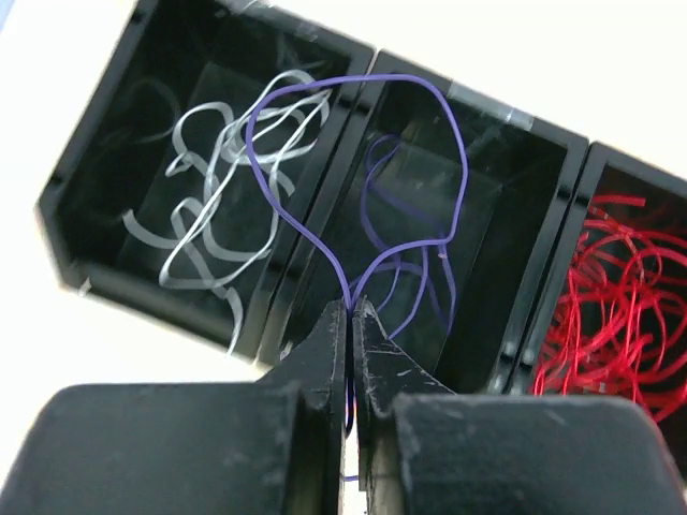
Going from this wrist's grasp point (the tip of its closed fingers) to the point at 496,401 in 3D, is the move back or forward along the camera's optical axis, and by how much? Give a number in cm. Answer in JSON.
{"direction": "back", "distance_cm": 11.6}

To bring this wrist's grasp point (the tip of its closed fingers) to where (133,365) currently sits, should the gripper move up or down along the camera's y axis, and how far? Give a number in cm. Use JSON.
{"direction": "down", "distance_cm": 5.0}

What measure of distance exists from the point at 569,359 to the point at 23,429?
13.05 inches

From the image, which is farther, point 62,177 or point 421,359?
point 421,359

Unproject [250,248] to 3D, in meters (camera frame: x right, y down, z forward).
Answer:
(-0.064, -0.006, 0.274)

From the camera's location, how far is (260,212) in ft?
0.91

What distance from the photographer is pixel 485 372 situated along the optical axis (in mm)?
209

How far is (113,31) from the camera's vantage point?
0.28m

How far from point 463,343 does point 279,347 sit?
0.358ft

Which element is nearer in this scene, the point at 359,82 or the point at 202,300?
the point at 359,82

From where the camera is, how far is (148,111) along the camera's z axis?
0.24 metres

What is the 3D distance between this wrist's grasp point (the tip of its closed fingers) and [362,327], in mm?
35

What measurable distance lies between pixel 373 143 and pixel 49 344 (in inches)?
9.75

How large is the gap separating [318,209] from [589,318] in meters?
0.21

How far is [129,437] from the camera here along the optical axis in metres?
0.03

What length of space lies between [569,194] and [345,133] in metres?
0.12

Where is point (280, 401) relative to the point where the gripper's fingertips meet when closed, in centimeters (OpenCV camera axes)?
(-0.7, -0.7, -11.4)

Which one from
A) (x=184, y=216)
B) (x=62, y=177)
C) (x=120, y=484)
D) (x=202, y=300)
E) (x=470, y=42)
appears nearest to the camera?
(x=120, y=484)

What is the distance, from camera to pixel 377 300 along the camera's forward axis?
10.98 inches

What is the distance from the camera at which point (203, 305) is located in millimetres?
239

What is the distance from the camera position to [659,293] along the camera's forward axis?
10.07 inches

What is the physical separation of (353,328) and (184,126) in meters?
0.22

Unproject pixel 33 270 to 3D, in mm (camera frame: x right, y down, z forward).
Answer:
(-204, 8, 268)

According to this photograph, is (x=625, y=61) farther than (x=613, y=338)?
Yes

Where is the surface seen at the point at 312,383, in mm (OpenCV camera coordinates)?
(-7, 23, 79)

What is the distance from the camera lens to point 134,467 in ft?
0.10

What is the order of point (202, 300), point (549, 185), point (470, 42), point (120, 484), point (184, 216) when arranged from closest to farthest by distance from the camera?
point (120, 484)
point (549, 185)
point (202, 300)
point (184, 216)
point (470, 42)
